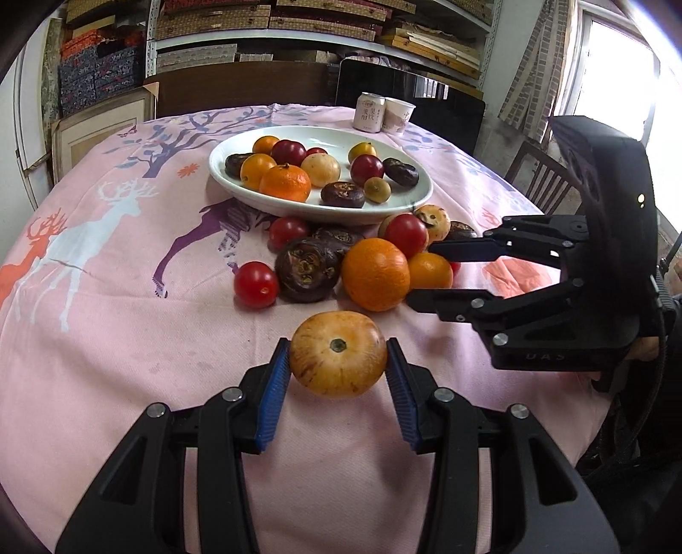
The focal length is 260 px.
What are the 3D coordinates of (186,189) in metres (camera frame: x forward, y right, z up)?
(0.250, -0.171, 0.103)

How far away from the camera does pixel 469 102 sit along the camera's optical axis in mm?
1158

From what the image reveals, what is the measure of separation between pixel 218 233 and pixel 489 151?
5.896 feet

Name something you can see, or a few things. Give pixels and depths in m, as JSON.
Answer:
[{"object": "paper cup", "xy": [396, 114], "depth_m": 0.493}, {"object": "white oval plate", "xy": [298, 210], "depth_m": 0.191}, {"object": "yellow-orange round fruit", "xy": [338, 360], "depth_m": 0.104}, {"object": "can", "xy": [369, 111], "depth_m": 0.480}]

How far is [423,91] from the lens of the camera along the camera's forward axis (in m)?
1.07

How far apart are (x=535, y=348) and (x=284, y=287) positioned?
0.474ft

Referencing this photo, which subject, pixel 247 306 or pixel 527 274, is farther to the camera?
pixel 527 274

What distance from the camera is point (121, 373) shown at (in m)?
0.10

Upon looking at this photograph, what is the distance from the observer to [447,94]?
1109 millimetres

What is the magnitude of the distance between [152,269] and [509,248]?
26.4 cm

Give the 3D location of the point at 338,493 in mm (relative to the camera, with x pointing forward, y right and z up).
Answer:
(92, 0, -98)

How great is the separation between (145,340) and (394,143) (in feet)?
1.73

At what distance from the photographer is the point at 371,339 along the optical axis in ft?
0.36

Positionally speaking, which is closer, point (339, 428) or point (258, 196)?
point (339, 428)

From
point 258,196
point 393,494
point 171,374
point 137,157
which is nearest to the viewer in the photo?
point 393,494

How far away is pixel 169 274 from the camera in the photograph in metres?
0.17

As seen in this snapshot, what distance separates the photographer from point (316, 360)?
103mm

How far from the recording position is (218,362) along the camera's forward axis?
0.13 metres
